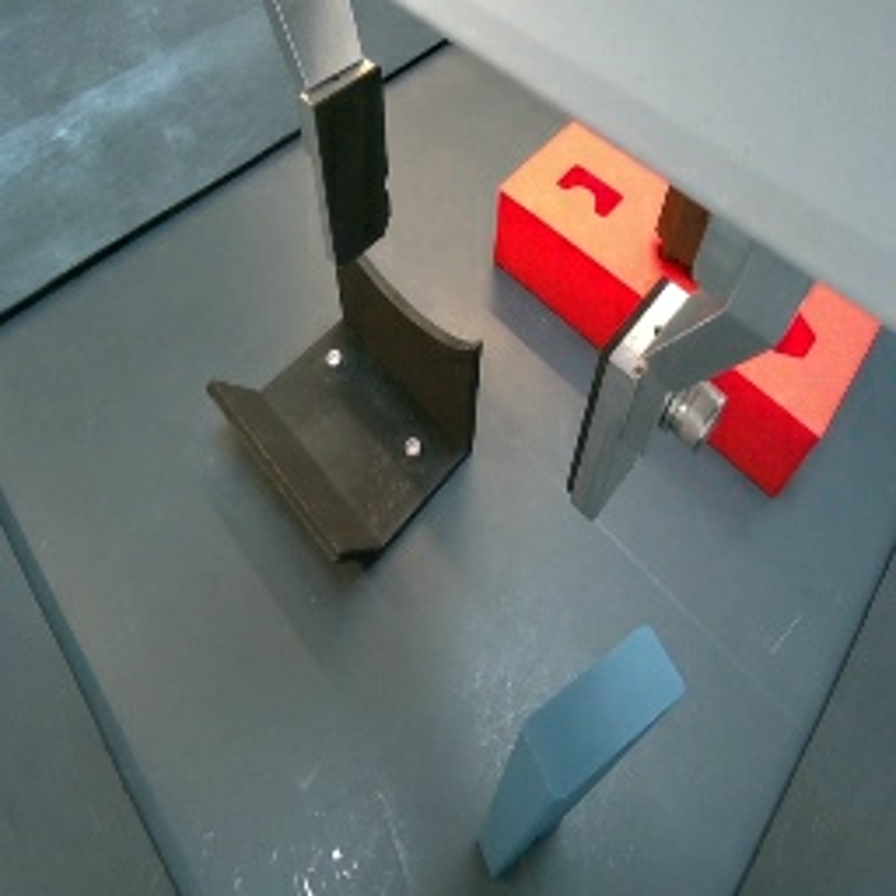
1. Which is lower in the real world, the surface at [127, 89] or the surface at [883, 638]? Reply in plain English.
The surface at [883, 638] is lower.
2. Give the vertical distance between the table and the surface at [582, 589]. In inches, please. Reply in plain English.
It's 0.0 inches up.
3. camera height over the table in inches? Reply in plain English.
The camera is at 11.3 inches.
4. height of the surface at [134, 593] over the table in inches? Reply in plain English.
Its height is 0.0 inches.
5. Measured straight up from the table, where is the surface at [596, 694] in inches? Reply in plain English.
Its height is 5.9 inches.
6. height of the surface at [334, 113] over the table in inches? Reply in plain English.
Its height is 8.1 inches.
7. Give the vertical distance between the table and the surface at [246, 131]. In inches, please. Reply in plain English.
It's 0.7 inches up.
